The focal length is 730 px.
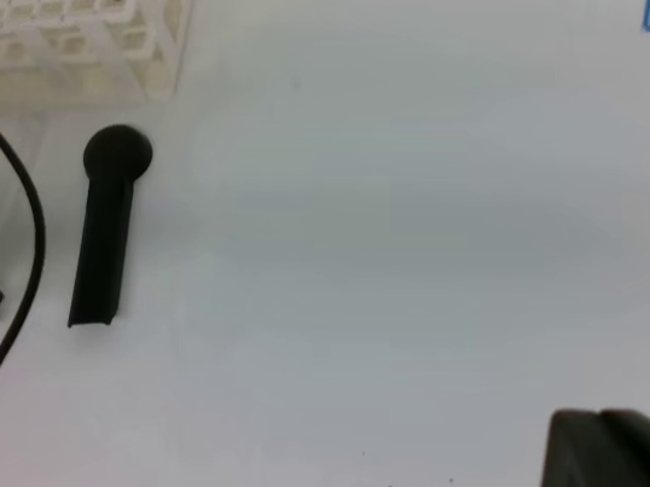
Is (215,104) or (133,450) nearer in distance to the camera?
(133,450)

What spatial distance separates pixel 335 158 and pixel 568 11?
0.170m

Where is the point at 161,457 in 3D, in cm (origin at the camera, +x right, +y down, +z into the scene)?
(-8.3, 10.8, 36.7)

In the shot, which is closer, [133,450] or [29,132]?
[133,450]

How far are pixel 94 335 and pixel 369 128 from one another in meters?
0.198

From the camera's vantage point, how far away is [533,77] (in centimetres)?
44.3

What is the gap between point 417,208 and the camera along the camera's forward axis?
0.414 meters

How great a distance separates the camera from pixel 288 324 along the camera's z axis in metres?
0.392

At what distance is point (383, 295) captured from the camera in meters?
0.393

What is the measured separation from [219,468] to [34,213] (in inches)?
7.69

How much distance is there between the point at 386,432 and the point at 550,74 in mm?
232

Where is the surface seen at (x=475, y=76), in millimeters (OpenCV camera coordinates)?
(90, -99, 449)

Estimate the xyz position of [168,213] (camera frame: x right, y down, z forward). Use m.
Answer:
(-0.092, -0.018, 0.431)

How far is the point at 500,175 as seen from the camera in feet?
1.368

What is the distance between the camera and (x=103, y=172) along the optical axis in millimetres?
434

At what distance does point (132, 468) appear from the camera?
1.203 ft

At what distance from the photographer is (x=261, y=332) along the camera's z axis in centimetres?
39.1

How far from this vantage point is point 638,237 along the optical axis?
1.285ft

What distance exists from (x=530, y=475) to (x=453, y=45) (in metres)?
0.258

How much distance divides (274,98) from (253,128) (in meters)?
0.025
